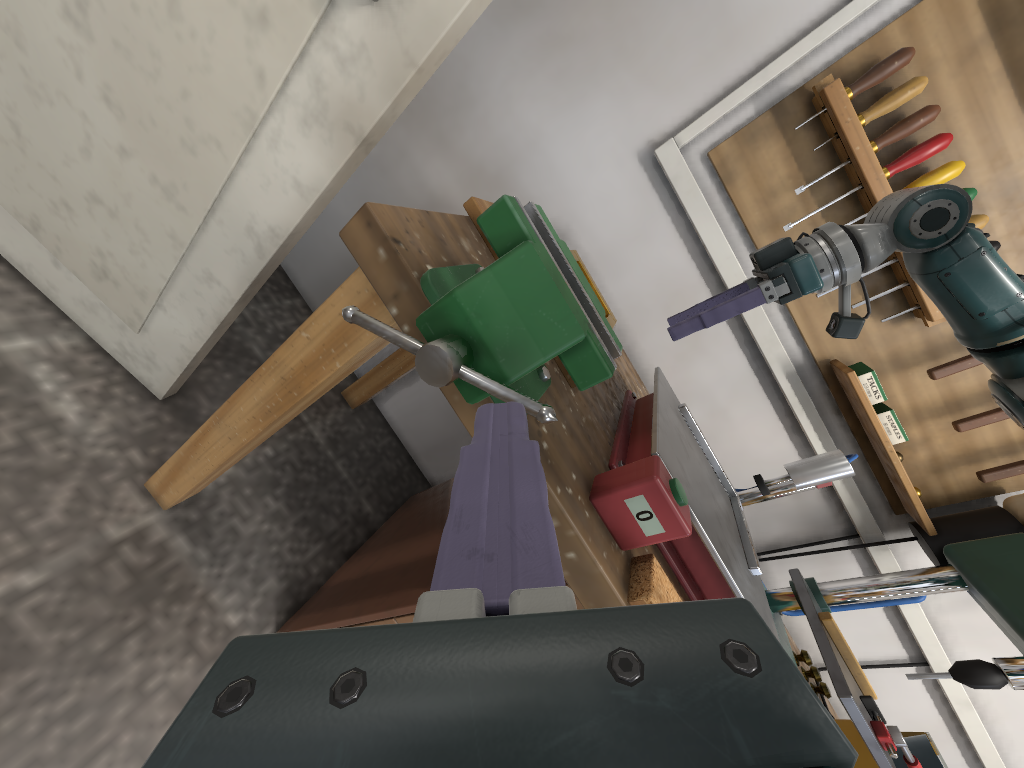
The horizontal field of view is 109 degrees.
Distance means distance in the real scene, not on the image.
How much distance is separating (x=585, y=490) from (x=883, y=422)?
2.365ft

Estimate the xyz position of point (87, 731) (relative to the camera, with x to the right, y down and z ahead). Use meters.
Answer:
(-0.687, 0.562, 0.591)

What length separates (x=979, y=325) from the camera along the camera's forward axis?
0.359m

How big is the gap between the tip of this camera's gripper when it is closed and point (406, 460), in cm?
125.3

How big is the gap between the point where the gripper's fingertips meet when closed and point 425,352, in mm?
86

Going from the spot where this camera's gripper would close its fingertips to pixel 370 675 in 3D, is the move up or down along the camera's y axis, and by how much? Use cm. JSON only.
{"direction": "down", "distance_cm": 2.3}

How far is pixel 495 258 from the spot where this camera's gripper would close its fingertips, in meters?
0.392

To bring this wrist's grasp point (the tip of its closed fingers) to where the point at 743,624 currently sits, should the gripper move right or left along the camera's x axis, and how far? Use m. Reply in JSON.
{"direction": "right", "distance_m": 0.038}

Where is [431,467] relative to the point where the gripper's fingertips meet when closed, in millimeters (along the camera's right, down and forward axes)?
(-290, 289, 1169)

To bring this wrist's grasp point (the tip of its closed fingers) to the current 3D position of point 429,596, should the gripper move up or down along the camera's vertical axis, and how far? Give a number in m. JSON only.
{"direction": "down", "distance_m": 0.024}

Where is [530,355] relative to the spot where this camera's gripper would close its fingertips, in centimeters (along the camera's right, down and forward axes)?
(1.7, -3.6, 8.0)

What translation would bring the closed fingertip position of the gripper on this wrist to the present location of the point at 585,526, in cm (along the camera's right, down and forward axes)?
(8.3, 13.5, 22.0)

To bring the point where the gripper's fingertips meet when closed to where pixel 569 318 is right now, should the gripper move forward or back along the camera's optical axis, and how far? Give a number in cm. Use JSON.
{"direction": "forward", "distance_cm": 7.4}

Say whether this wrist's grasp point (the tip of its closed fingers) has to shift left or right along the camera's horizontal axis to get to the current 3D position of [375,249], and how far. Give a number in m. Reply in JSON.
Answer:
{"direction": "left", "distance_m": 0.124}

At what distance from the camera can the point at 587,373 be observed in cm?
25.9

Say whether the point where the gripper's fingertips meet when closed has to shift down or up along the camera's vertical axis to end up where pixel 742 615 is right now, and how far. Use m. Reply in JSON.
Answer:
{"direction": "down", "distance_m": 0.018}

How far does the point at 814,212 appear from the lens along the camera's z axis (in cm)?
69.0

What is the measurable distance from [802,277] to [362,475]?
1.181m

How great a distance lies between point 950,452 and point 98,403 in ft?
5.864

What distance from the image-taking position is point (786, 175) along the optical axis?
711 millimetres
